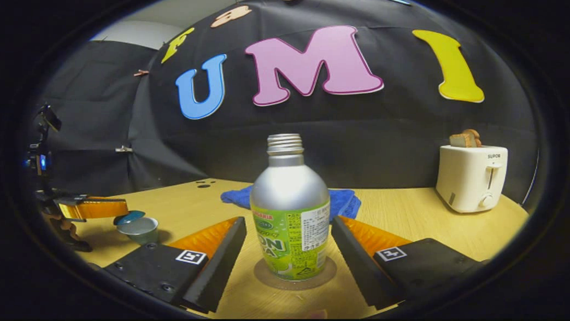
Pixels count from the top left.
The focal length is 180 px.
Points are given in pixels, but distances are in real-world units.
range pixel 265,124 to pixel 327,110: 20.4 cm
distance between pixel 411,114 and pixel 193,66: 86.4 cm
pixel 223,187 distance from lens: 62.2 cm
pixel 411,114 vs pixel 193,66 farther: pixel 193,66
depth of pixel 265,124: 55.7 cm
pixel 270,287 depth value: 15.7 cm
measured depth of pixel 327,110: 47.2 cm
